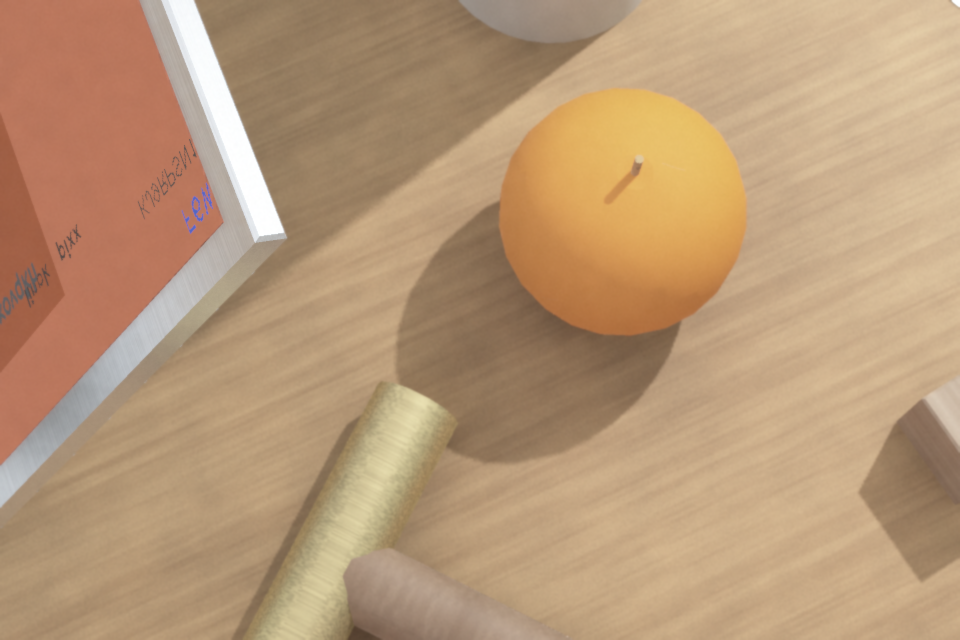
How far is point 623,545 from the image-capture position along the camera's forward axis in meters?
0.555

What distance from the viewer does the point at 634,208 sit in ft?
1.686

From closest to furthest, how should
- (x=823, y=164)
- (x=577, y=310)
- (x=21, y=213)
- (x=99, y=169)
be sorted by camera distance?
1. (x=99, y=169)
2. (x=21, y=213)
3. (x=577, y=310)
4. (x=823, y=164)

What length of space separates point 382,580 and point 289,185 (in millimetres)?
136

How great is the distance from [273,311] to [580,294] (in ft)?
0.343

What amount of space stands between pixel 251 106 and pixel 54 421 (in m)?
0.163

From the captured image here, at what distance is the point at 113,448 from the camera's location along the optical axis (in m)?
0.558

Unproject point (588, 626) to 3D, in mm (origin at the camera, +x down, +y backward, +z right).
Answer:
(92, -548, 32)

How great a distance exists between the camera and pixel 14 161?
0.457 meters

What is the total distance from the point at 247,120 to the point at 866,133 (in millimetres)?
201

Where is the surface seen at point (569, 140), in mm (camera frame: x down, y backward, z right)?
(-51, -523, 26)

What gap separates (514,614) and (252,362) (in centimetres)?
11.5

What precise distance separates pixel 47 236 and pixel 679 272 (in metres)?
0.178

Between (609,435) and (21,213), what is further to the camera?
(609,435)

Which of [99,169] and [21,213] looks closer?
[99,169]

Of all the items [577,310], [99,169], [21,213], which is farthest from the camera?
[577,310]

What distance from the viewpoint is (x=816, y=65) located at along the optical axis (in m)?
0.601

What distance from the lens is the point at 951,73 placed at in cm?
60.2

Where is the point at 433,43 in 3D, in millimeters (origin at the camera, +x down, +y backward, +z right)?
(-90, -599, -15)

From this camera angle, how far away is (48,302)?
0.454m

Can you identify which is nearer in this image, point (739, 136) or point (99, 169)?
point (99, 169)

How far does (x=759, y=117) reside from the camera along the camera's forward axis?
0.595 m

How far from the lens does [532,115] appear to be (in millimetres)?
593
